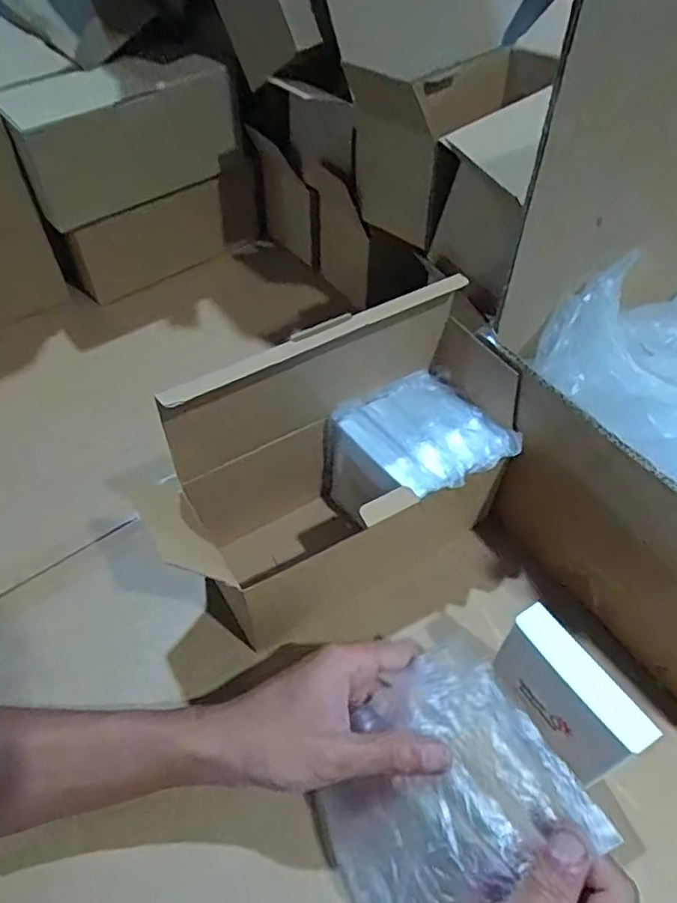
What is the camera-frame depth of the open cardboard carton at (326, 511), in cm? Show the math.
Opposite edges: (152, 534), (518, 382)
Physical span parallel to the image plane ≈ 26.9 cm
Apparent span = √((518 − 152)² + (534 − 382)²) = 396 px
Focal length ≈ 600 px
Distance = focal length × physical span ÷ apparent span = 600 × 26.9 ÷ 396 = 40.8 cm
